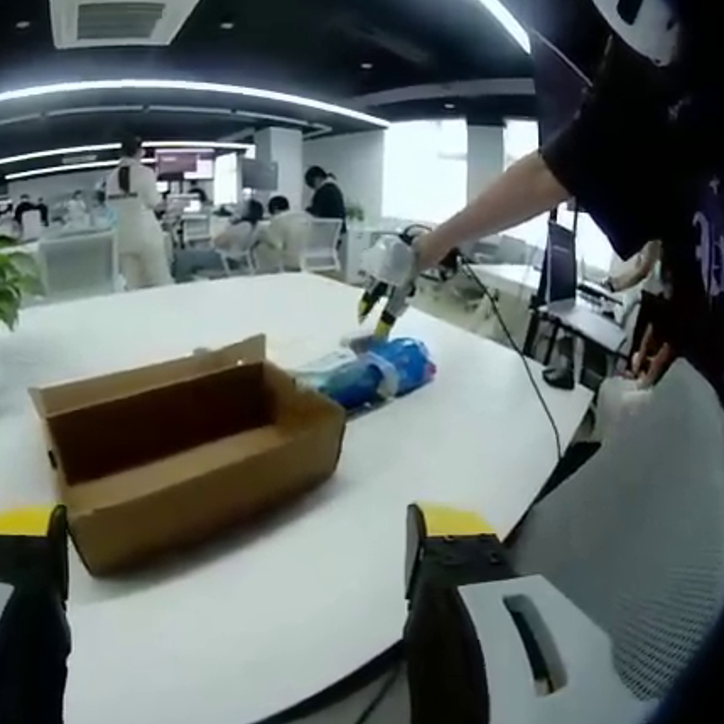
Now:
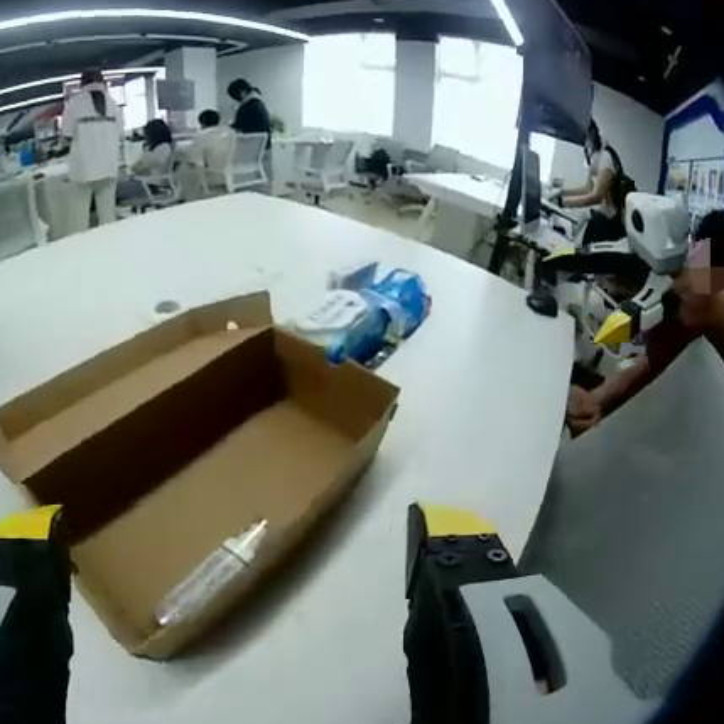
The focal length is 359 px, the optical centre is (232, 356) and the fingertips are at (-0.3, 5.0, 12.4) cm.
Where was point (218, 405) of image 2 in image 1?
[210, 413]
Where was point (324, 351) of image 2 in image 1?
[300, 384]
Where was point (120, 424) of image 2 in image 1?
[126, 403]
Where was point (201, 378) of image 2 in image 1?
[198, 387]
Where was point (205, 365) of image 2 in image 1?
[201, 377]
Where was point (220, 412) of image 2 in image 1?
[211, 420]
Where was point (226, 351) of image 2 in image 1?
[221, 372]
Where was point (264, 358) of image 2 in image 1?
[255, 386]
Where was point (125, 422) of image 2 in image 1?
[131, 404]
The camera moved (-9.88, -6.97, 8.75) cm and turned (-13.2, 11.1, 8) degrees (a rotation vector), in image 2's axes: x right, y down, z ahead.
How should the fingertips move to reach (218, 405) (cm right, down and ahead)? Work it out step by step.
In image 1: (210, 413)
Lens distortion: small
Without the rotation = (210, 413) rotated by (13.2, -11.1, -8) degrees = (142, 338)
Disparity in x = 142 − 218 = -76 px
Pixels from centre = 142 − 232 = -90 px
Depth = (focal length × move right − pixels from centre × move ahead) / disparity = (359 × (-9.88) − (-90) × 8.75) / (-76) = (-3546.92 − (-787.5)) / (-76) = -2759.42 / (-76) = 36.3 cm
Right of the camera = (x − centre x) × depth / focal length = (218 − 232) × 36.3 / 359 = -1.4 cm
Down from the camera = (y − centre y) × depth / focal length = (405 − 356) × 36.3 / 359 = 5.0 cm
From the fingertips = (right, down, depth) − fingertips = (-1.4, 5.0, 36.3) − (-0.3, 5.0, 12.4) = (-1.1, 0.0, 23.9) cm
Between the fingers? no
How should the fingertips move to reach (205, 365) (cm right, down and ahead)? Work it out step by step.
In image 1: (201, 377)
Lens distortion: small
Without the rotation = (201, 377) rotated by (13.2, -11.1, -8) degrees = (125, 302)
Disparity in x = 125 − 205 = -80 px
Pixels from centre = 125 − 232 = -107 px
Depth = (focal length × move right − pixels from centre × move ahead) / disparity = (359 × (-9.88) − (-107) × 8.75) / (-80) = (-3546.92 − (-936.25)) / (-80) = -2610.67 / (-80) = 32.6 cm
Right of the camera = (x − centre x) × depth / focal length = (205 − 232) × 32.6 / 359 = -2.5 cm
Down from the camera = (y − centre y) × depth / focal length = (365 − 356) × 32.6 / 359 = 0.8 cm
From the fingertips = (right, down, depth) − fingertips = (-2.5, 0.8, 32.6) − (-0.3, 5.0, 12.4) = (-2.2, -4.2, 20.2) cm
Between the fingers? no
